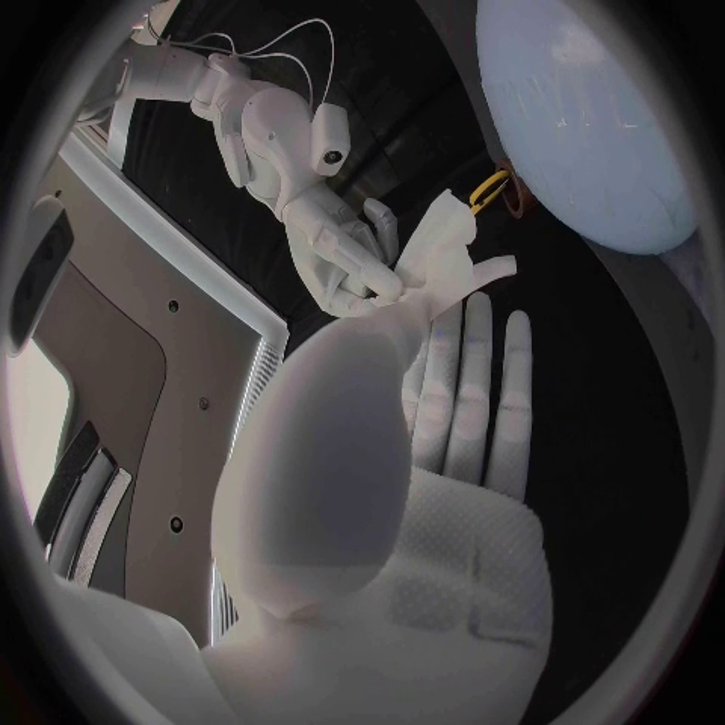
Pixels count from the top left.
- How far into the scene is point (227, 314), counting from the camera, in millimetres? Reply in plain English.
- In this image, the depth of point (227, 314) is roughly 1239 millimetres.
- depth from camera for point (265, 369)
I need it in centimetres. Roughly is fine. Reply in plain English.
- From the lens, point (265, 369) is about 137 centimetres away.
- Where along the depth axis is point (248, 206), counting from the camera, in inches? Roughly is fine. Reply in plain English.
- The camera is separated from point (248, 206) by 39 inches.
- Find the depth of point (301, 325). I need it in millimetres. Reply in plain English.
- In this image, the depth of point (301, 325) is roughly 1464 millimetres.
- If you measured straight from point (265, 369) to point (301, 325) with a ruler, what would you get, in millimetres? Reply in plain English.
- A string stretched from point (265, 369) to point (301, 325) would measure 371 millimetres.
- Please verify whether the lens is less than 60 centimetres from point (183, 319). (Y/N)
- N
